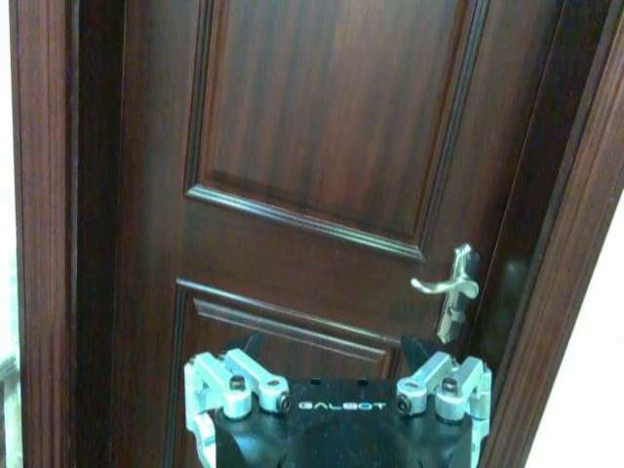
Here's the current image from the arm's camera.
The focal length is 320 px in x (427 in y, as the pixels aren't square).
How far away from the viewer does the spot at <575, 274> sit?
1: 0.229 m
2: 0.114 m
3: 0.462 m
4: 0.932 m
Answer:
3
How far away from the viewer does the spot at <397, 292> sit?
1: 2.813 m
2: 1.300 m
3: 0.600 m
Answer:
3
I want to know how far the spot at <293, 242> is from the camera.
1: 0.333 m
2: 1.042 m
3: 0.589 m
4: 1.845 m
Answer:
3
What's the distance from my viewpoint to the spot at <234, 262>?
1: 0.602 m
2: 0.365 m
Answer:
1
